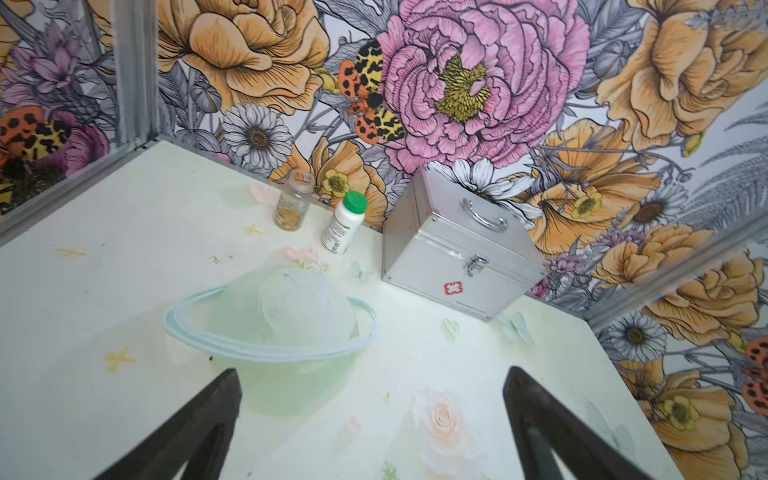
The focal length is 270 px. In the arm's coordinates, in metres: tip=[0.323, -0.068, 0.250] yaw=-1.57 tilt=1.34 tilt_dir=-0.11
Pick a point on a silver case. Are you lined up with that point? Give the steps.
Silver case: at (436, 237)
Going straight down, the gripper lands: below the picture
Error right in the picture ≈ 0.170 m
Error up in the picture ≈ 0.284 m
Picture right, in the arm's axes = (cos(yaw), sin(yaw)) = (cos(-1.57), sin(-1.57)) = (0.001, -1.000)
Picture up, in the arm's axes = (-sin(yaw), cos(yaw)) = (1.000, 0.001)
Move = error right × picture right + error up × picture up = 0.170 × (0.001, -1.000) + 0.284 × (1.000, 0.001) = (0.284, -0.170) m
Target = tip + move = (0.323, -0.068) + (0.284, -0.170) = (0.607, -0.238) m
Length of the move = √(0.284² + (-0.170)²) = 0.331 m
Lined up (within 0.02 m)? 0.331 ≥ 0.02, so no
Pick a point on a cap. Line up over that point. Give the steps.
Cap: at (356, 202)
Going straight down, the gripper lands: below the picture
Error right in the picture ≈ 0.037 m
Error up in the picture ≈ 0.319 m
Picture right, in the arm's axes = (cos(yaw), sin(yaw)) = (cos(-1.57), sin(-1.57)) = (0.001, -1.000)
Picture up, in the arm's axes = (-sin(yaw), cos(yaw)) = (1.000, 0.001)
Move = error right × picture right + error up × picture up = 0.037 × (0.001, -1.000) + 0.319 × (1.000, 0.001) = (0.319, -0.037) m
Target = tip + move = (0.323, -0.068) + (0.319, -0.037) = (0.642, -0.105) m
Length of the move = √(0.319² + (-0.037)²) = 0.321 m
Lined up before moving (within 0.02 m)? 0.321 ≥ 0.02, so no
